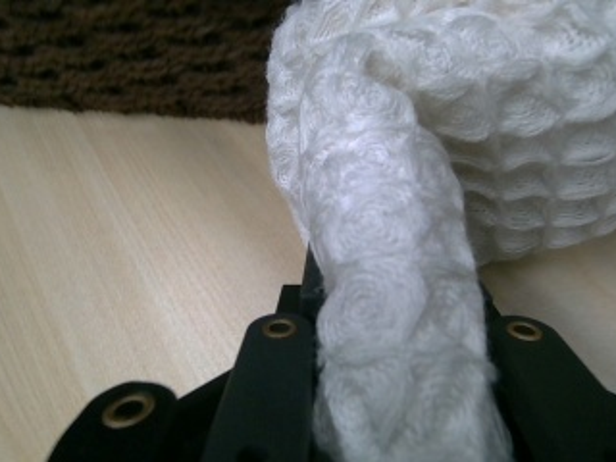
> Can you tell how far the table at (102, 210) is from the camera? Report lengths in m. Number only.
0.167
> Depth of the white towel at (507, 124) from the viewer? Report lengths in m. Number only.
0.072
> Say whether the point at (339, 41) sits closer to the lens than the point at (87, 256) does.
Yep.
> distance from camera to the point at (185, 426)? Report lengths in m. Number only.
0.066
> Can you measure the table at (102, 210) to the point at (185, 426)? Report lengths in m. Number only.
0.123
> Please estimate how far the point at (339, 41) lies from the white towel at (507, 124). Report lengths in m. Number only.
0.035
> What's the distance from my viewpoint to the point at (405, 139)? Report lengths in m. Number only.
0.071
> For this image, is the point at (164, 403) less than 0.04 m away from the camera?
Nope.
